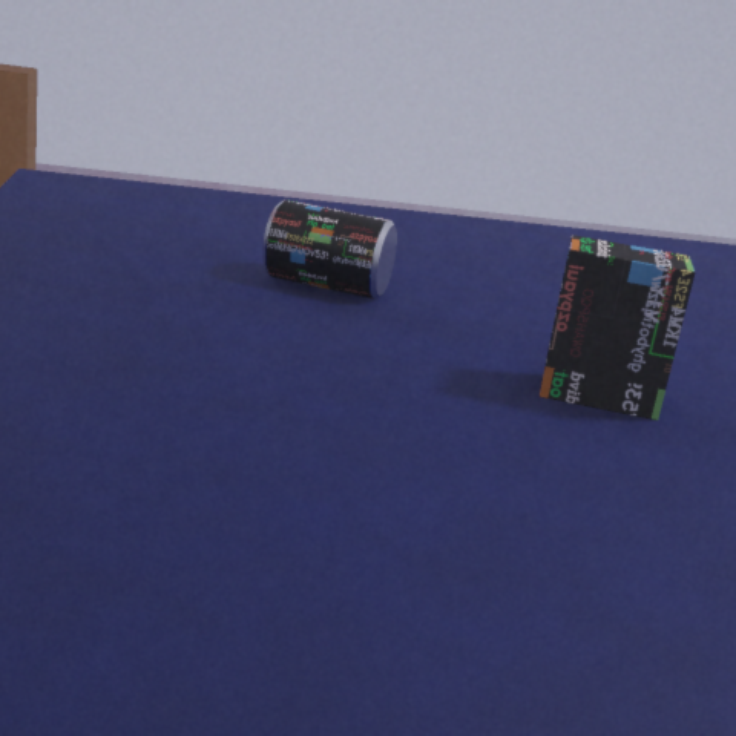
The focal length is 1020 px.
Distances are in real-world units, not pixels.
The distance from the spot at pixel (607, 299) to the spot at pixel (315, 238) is 29.7 cm.
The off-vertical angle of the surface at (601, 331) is 0 degrees.
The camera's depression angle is 21 degrees.
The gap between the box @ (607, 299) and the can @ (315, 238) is 18.5 cm.
